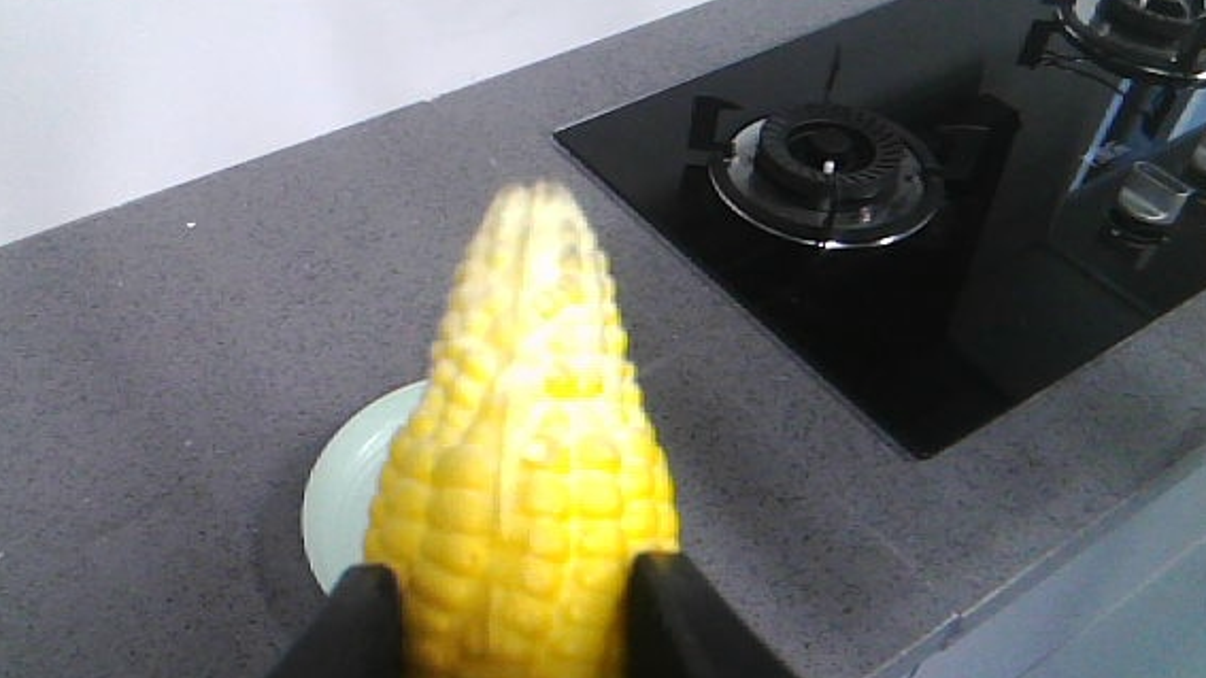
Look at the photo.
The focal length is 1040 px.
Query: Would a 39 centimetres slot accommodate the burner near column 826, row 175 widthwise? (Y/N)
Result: Y
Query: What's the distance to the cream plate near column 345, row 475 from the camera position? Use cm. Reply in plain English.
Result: Estimated at 62.0 centimetres.
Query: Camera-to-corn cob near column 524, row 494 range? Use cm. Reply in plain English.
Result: It's 11.3 centimetres away.
